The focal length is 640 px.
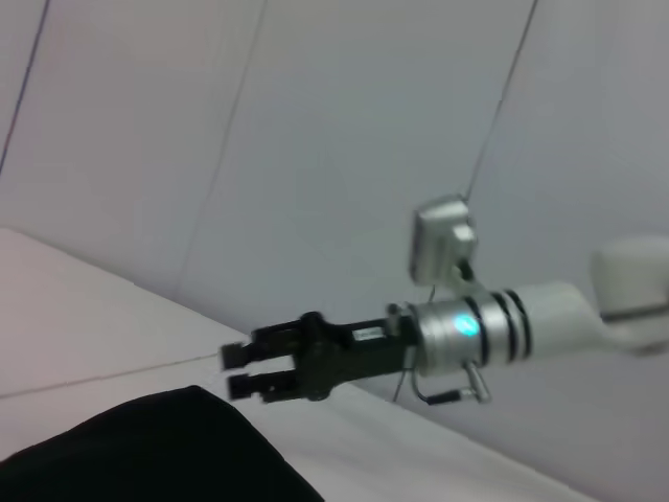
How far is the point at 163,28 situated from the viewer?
94.8 centimetres

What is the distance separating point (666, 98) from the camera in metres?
0.734

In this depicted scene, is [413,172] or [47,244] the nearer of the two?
[413,172]

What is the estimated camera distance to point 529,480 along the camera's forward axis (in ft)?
2.366

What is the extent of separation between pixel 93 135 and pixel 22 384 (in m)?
0.567

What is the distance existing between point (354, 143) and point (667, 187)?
38.0cm

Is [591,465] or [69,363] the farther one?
[591,465]

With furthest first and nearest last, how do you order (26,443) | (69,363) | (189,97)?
(189,97) > (69,363) > (26,443)

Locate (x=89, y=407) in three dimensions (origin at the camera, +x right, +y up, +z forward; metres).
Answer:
(-0.192, -0.124, 0.519)

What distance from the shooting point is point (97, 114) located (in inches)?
38.80

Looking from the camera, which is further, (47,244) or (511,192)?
(47,244)

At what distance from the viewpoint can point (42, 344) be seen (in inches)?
23.89

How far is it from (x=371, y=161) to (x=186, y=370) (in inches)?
14.50

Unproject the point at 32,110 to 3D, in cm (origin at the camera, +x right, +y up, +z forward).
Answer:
(-46.7, 22.9, 102.0)

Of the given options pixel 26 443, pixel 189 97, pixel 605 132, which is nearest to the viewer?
pixel 26 443

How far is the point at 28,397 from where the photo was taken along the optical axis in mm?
499

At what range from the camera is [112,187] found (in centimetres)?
98.1

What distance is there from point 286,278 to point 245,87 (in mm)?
279

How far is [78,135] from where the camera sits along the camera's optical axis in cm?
99.7

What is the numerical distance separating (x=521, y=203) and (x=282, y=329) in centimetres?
41.6

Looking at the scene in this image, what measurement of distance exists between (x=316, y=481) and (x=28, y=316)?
1.169 ft

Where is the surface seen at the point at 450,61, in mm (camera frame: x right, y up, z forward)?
(156, 246, 815)

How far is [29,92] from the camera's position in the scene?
1023 millimetres
